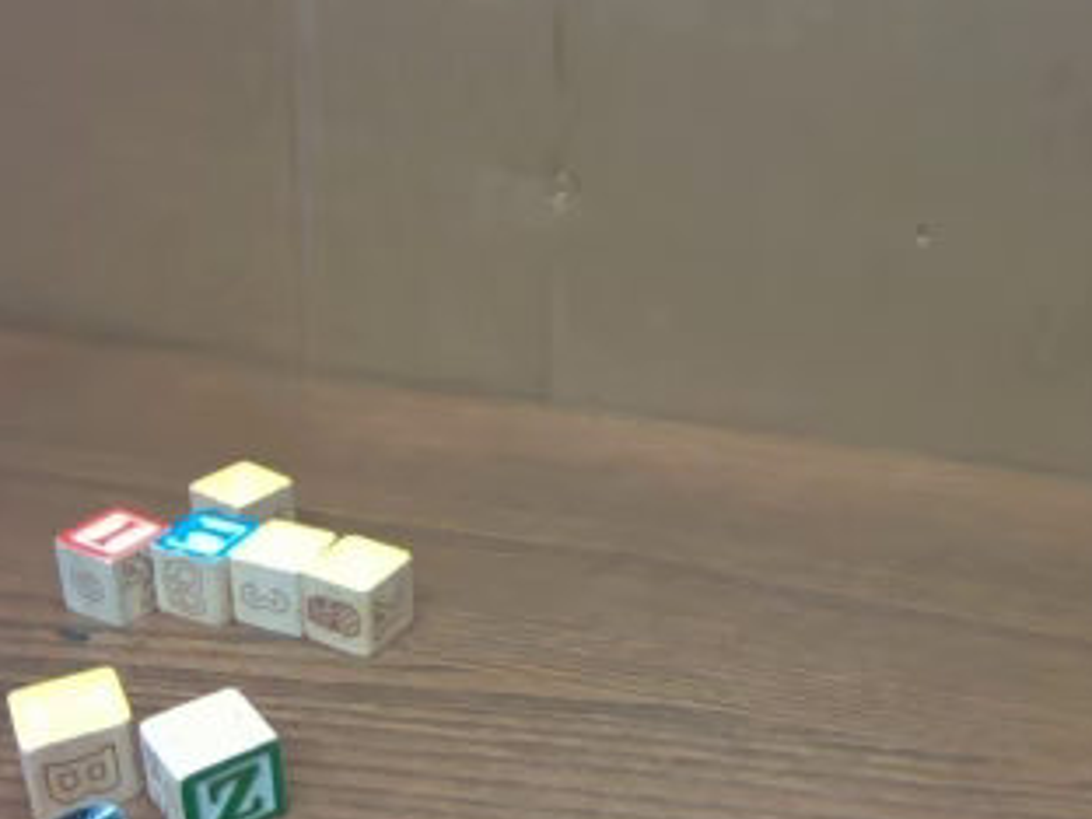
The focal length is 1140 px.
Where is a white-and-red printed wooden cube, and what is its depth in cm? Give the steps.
Position in the image: (106, 565)
Opposite edges: (98, 622), (113, 508)
Span in pixels = sqrt((113 - 98)^2 + (622 - 508)^2) = 115 px
Physical span ≈ 4.3 cm
Distance from the camera = focal length * physical span / span in pixels = 1140 * 4.3 / 115 = 42.6 cm
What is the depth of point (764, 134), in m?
0.572
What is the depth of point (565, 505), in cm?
54.2
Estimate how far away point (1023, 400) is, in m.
0.605
